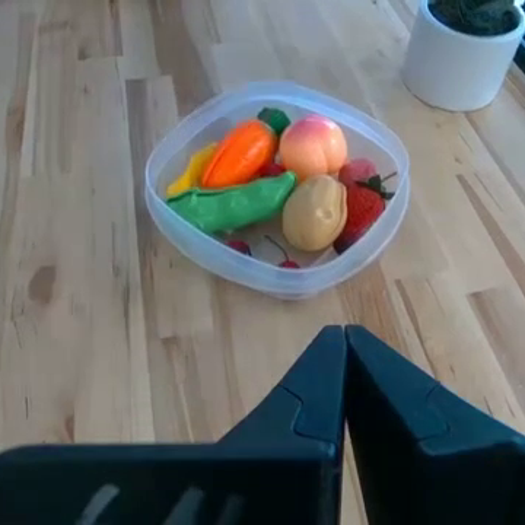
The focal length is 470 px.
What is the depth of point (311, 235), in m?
0.340
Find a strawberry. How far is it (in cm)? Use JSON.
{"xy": [368, 196], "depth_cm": 35.3}
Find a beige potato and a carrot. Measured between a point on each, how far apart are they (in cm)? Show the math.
Beige potato: at (315, 206), depth ≈ 33.6 cm
Carrot: at (244, 153), depth ≈ 35.4 cm
Gap in the image plane ≈ 6.7 cm
Depth gap = 35.4 - 33.6 = 1.8 cm
Distance = sqrt(gap in the image plane^2 + depth gap^2) = sqrt(6.7^2 + 1.8^2) = 6.9 cm
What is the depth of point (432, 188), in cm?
41.5
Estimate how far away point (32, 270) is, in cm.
33.3
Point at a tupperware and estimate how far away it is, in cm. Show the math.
Pixel: (374, 143)
Edges: (169, 133), (388, 242)
Size in pixels = sqrt((388 - 169)^2 + (242 - 133)^2) = 245 px
Real size ≈ 19.5 cm
Depth = focal length * real size / size in pixels = 470 * 19.5 / 245 = 37.4 cm
